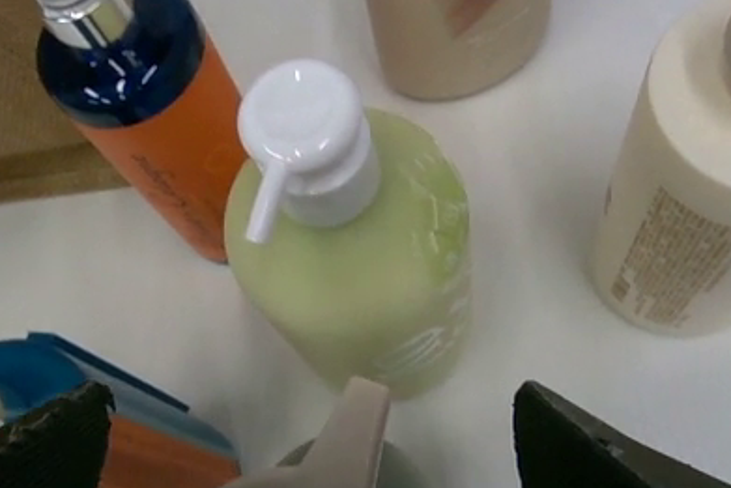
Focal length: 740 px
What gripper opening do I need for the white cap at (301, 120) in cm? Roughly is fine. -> 3 centimetres
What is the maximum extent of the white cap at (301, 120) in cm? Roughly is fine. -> 4 centimetres
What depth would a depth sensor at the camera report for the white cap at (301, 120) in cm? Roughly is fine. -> 17 centimetres
